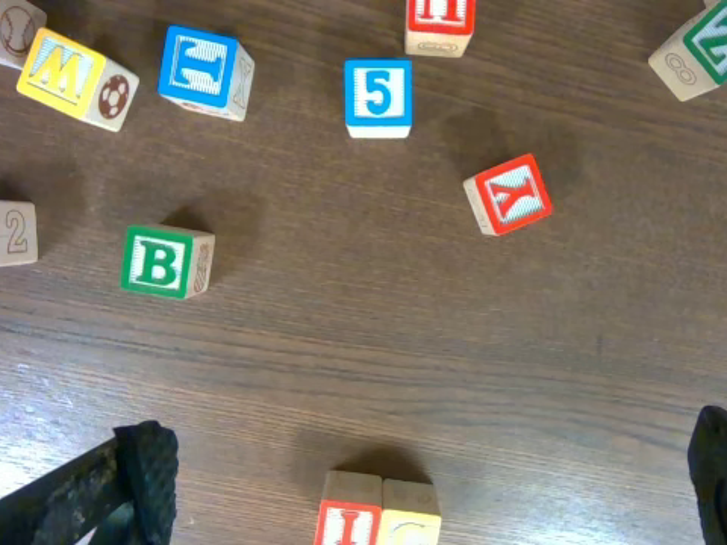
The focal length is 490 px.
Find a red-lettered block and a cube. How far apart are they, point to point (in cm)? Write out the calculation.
Red-lettered block: pixel (506, 194), depth: about 22.9 cm
Cube: pixel (167, 262), depth: about 22.3 cm
Difference across the image: about 15.8 cm
Depth difference = 22.9 - 22.3 = 0.6 cm
Distance = sqrt(difference across the image^2 + depth difference^2) = sqrt(15.8^2 + 0.6^2) = 15.8 cm
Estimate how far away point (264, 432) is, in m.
0.264
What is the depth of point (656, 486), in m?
0.282
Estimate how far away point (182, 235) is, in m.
0.222
